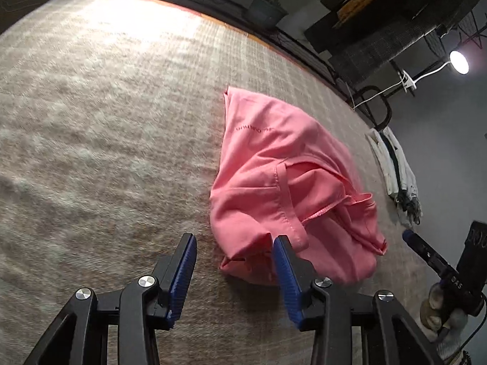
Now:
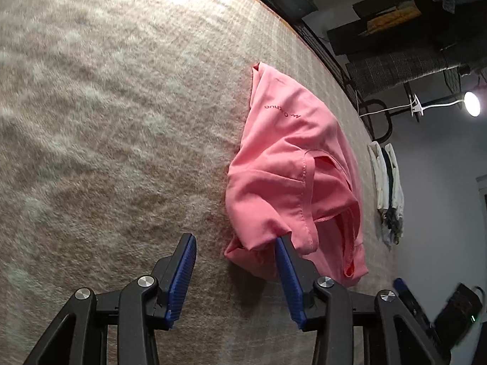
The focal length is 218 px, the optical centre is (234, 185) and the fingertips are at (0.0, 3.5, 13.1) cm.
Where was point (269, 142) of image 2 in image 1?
[243, 160]
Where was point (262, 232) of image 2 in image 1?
[240, 241]
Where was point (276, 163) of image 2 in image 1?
[249, 177]
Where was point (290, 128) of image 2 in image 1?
[264, 142]
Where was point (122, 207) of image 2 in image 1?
[125, 241]
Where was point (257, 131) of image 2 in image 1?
[231, 153]
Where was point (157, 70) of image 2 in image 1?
[135, 121]
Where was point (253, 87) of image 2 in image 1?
[226, 112]
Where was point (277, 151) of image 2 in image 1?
[251, 166]
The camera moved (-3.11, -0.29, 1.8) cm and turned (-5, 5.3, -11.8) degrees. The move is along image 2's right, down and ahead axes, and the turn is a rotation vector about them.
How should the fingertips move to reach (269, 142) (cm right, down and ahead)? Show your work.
Match in image 1: (243, 160)
Lens distortion: small
Without the rotation = (243, 160) rotated by (5, -5.3, 11.8) degrees = (230, 141)
Disparity in x = 230 - 269 = -39 px
Pixels from centre = 230 - 234 = -4 px
Depth = (focal length * move right - pixels from centre * move ahead) / disparity = (218 * (-3.11) - (-4) * 1.8) / (-39) = (-677.98 - (-7.2)) / (-39) = -670.78 / (-39) = 17.2 cm
Right of the camera = (x - centre x) * depth / focal length = (269 - 234) * 17.2 / 218 = 2.8 cm
Down from the camera = (y - centre y) * depth / focal length = (142 - 185) * 17.2 / 218 = -3.4 cm
From the fingertips = (right, down, depth) - fingertips = (2.8, -3.4, 17.2) - (0.0, 3.5, 13.1) = (2.8, -6.9, 4.1) cm
Would closing now pinch that exact spot? no
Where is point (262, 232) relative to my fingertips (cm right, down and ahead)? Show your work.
Match in image 1: (240, 241)
Lens distortion: small
Without the rotation = (240, 241) rotated by (5, -5.3, 11.8) degrees = (211, 219)
Disparity in x = 211 - 262 = -51 px
Pixels from centre = 211 - 234 = -23 px
Depth = (focal length * move right - pixels from centre * move ahead) / disparity = (218 * (-3.11) - (-23) * 1.8) / (-51) = (-677.98 - (-41.4)) / (-51) = -636.58 / (-51) = 12.5 cm
Right of the camera = (x - centre x) * depth / focal length = (262 - 234) * 12.5 / 218 = 1.6 cm
Down from the camera = (y - centre y) * depth / focal length = (232 - 185) * 12.5 / 218 = 2.7 cm
From the fingertips = (right, down, depth) - fingertips = (1.6, 2.7, 12.5) - (0.0, 3.5, 13.1) = (1.6, -0.8, -0.6) cm
Would closing now pinch that exact spot? yes
